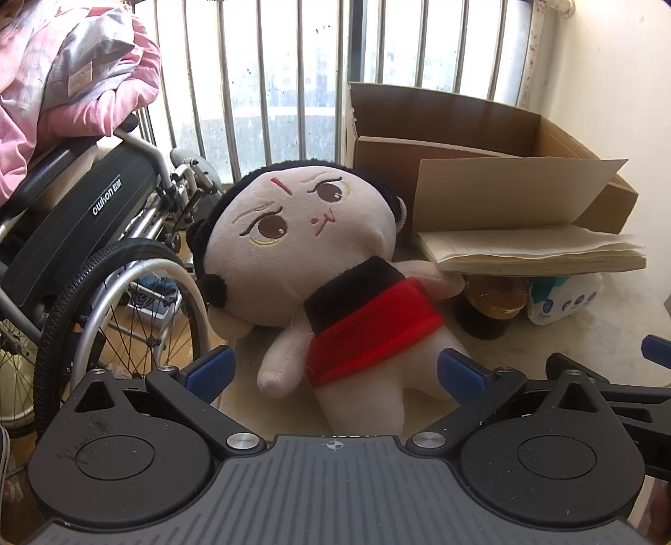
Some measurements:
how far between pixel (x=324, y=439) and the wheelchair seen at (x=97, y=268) 361 millimeters
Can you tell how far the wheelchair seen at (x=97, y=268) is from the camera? 283 millimeters
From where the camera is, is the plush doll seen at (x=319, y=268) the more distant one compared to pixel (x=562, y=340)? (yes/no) no
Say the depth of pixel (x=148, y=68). 323 millimeters
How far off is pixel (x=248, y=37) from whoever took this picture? 645 millimeters
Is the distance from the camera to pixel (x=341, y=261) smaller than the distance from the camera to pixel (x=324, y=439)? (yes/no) no
